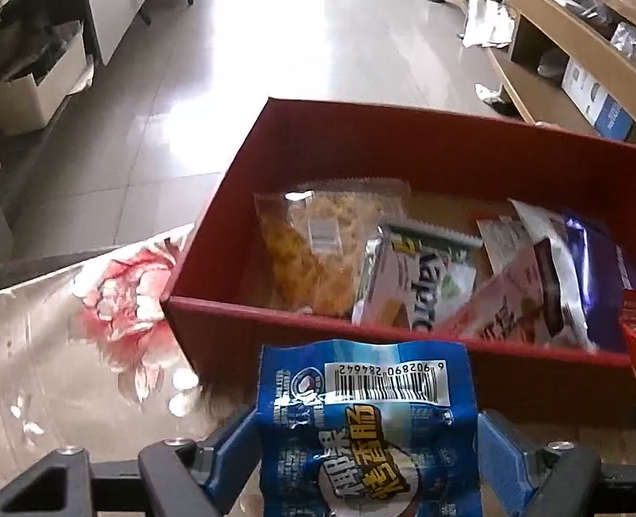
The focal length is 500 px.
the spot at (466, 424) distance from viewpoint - 13.1 cm
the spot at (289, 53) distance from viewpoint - 117.1 cm
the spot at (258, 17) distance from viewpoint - 137.2 cm
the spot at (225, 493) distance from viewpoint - 9.8 cm
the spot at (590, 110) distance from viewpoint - 70.9 cm
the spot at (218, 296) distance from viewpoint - 26.5 cm
